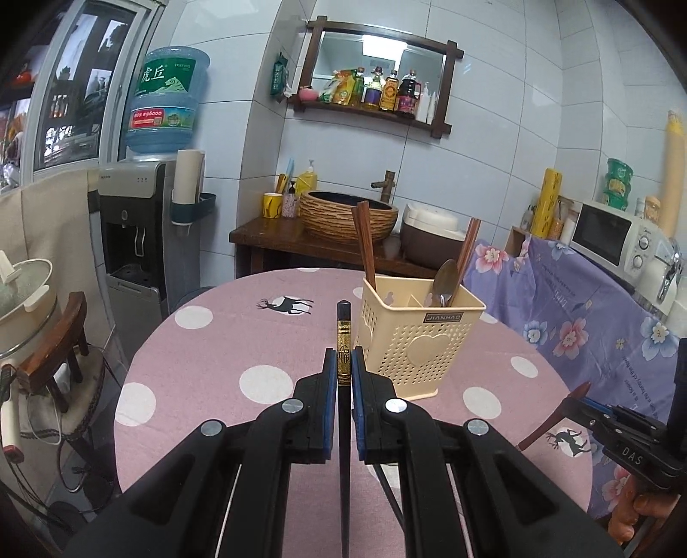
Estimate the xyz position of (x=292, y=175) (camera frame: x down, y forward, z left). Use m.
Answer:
(-0.542, 1.169, 0.249)

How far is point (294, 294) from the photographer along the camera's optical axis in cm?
53.9

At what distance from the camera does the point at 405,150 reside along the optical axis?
109.9 cm

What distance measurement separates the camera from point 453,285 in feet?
1.055

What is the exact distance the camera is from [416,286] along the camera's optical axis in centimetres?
32.0

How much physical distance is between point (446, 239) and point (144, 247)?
0.971 meters

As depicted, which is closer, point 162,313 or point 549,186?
point 162,313

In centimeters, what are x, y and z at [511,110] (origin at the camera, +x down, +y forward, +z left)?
(-92.7, 92.7, -86.8)

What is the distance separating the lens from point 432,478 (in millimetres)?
48

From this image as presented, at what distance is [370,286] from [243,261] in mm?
843

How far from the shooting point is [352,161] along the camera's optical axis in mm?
1136

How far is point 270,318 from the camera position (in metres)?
0.446

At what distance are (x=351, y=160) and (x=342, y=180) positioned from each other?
11.1cm

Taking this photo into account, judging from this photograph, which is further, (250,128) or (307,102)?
(307,102)

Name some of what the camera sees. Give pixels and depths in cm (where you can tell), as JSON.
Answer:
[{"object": "black chopstick", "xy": [344, 335], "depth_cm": 12.5}, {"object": "cream utensil basket", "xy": [419, 339], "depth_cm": 27.0}, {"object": "woven basin", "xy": [348, 215]}, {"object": "wooden stool", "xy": [60, 339]}, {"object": "water dispenser", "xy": [138, 223]}]

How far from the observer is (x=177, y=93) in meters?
0.516

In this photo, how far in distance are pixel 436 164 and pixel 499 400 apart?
111.3 centimetres

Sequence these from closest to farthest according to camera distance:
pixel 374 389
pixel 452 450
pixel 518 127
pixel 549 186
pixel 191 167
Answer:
1. pixel 452 450
2. pixel 374 389
3. pixel 191 167
4. pixel 549 186
5. pixel 518 127
